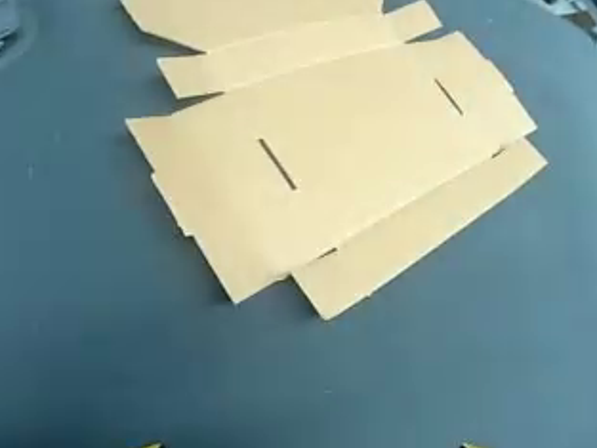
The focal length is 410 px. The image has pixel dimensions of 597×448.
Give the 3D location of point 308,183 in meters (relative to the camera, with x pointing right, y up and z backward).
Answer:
(0.006, 0.028, -0.276)

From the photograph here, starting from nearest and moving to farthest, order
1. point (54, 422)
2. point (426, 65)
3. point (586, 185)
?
point (54, 422)
point (426, 65)
point (586, 185)

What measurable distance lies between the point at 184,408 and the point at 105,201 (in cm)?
13.6

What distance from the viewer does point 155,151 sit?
0.773 ft

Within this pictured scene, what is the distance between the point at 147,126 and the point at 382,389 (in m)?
0.23

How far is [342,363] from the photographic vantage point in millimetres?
238

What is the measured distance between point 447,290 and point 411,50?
240 mm

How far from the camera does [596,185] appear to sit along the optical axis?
407 mm

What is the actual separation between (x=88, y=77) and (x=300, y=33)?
177 millimetres

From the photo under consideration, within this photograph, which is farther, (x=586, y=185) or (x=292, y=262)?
(x=586, y=185)

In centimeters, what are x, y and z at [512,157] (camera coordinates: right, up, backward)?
(20.6, 7.5, -35.5)

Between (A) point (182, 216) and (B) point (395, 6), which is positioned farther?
(B) point (395, 6)

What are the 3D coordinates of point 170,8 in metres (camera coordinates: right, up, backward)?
(-0.106, 0.190, -0.296)

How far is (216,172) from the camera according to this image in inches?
10.23

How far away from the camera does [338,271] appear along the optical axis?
256 millimetres

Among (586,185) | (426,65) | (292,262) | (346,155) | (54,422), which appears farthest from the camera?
(586,185)

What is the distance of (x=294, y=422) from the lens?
21.7 cm

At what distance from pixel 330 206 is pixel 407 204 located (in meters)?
0.06

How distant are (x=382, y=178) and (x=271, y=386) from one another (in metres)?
0.17

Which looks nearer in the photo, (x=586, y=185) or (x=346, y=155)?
(x=346, y=155)

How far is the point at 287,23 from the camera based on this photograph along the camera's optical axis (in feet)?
1.08

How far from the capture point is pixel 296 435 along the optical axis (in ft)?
0.70

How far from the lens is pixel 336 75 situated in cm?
32.2
